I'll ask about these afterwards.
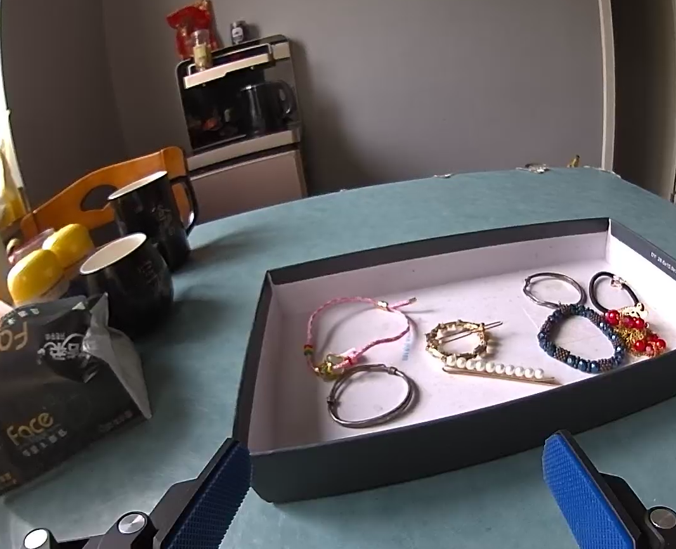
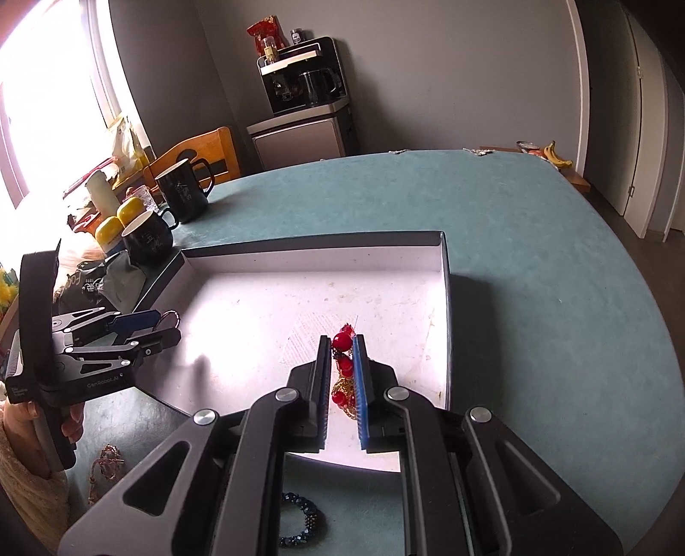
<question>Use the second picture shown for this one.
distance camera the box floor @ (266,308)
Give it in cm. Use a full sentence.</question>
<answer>The distance from the camera to the box floor @ (266,308) comes out to 23.3 centimeters.</answer>
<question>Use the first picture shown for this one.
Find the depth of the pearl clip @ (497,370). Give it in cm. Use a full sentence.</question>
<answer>Relative to the camera, the pearl clip @ (497,370) sits at a depth of 19.9 centimeters.</answer>
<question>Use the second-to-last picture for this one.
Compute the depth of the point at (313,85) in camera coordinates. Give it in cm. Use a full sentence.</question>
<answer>The range from the camera to the point at (313,85) is 131.8 centimeters.</answer>
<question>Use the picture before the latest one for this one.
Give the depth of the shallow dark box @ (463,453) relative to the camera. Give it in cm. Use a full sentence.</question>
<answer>The camera sees the shallow dark box @ (463,453) at a depth of 14.9 centimeters.</answer>
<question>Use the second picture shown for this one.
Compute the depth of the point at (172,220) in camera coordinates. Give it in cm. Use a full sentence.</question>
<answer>Along the camera's viewing axis, the point at (172,220) is 49.4 centimeters out.</answer>
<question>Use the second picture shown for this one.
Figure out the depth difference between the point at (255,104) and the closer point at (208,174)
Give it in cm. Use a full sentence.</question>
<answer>The distance from the camera to the point at (255,104) minus the distance to the point at (208,174) comes out to 45.1 centimeters.</answer>
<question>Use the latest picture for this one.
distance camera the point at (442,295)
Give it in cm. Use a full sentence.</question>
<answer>The point at (442,295) lies at roughly 19.8 centimeters from the camera.</answer>
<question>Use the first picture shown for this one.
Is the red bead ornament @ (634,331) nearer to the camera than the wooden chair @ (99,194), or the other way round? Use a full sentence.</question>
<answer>Looking at the wooden chair @ (99,194) and the red bead ornament @ (634,331), the camera sits closer to the red bead ornament.</answer>
